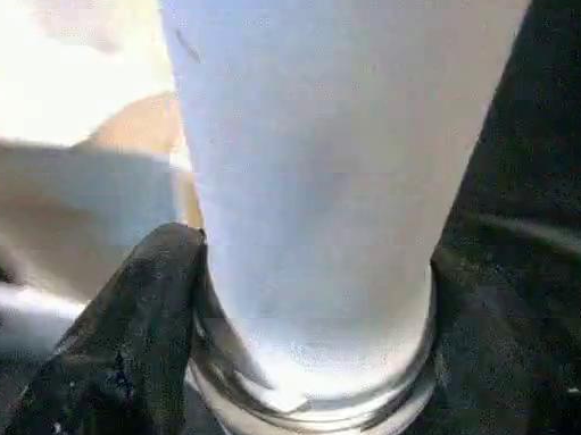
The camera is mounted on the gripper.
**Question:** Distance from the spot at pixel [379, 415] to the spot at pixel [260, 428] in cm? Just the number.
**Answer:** 2.4

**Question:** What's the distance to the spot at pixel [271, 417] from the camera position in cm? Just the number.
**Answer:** 9.2

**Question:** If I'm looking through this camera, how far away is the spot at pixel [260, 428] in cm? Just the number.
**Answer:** 9.3

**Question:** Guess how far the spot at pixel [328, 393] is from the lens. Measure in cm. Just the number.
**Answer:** 8.9

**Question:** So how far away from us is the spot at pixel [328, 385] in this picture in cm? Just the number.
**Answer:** 8.8

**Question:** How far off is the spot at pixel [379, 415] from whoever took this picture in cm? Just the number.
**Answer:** 9.2

